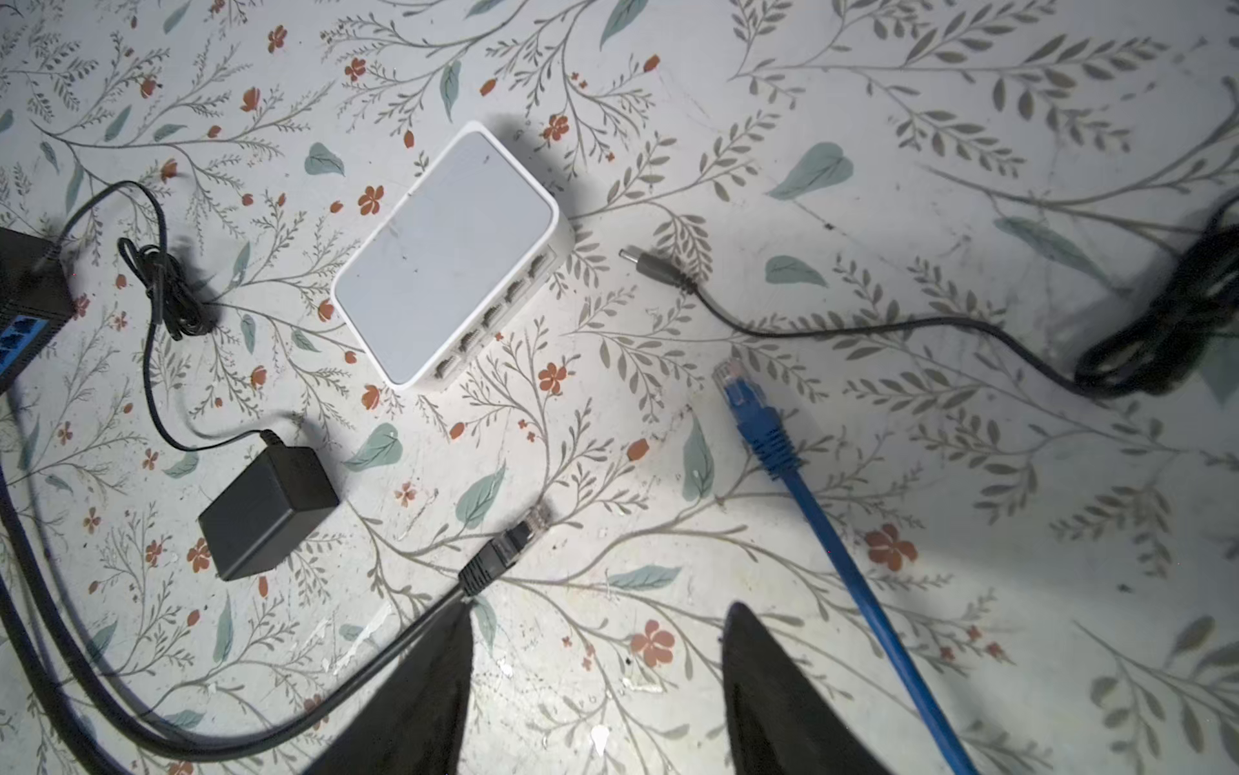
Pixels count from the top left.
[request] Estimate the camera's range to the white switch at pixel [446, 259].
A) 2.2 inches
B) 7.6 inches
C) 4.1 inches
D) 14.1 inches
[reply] B
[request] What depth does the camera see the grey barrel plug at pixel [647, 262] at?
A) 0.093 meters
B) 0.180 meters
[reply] B
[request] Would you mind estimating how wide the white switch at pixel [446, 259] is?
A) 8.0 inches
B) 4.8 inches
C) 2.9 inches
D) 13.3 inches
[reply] C
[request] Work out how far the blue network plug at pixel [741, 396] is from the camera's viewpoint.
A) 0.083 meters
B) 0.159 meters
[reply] B
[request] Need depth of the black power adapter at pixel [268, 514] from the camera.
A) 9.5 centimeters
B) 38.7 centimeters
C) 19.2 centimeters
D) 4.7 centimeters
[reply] C
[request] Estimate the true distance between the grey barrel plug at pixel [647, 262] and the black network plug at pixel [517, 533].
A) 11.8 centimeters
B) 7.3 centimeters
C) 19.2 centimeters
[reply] A
